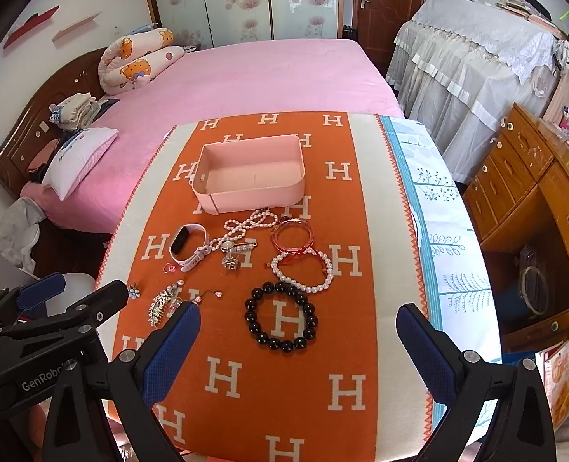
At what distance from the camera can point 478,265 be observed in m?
0.28

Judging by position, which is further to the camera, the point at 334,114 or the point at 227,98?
the point at 227,98

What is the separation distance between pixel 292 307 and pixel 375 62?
11.346 ft

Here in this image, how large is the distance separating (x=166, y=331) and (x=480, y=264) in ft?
1.36

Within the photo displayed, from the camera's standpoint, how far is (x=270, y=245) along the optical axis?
0.33 meters

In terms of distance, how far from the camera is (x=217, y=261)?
1.061 ft

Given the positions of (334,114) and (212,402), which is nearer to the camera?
(212,402)

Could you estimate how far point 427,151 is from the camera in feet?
1.41

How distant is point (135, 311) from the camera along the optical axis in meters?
0.29

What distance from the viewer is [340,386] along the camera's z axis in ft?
0.73

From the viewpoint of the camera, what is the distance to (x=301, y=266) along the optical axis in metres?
0.31

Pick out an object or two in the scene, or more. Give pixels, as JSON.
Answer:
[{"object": "black bead bracelet", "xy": [281, 316]}]

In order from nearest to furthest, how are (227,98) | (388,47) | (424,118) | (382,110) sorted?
(382,110) → (227,98) → (424,118) → (388,47)

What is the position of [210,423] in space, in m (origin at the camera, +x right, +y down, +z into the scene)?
(-0.093, 0.227, 0.204)

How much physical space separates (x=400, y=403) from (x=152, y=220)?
0.47m

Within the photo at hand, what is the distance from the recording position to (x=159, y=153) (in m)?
0.49

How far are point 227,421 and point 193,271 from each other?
20.7cm

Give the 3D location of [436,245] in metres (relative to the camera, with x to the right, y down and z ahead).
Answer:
(0.230, 0.020, 0.309)
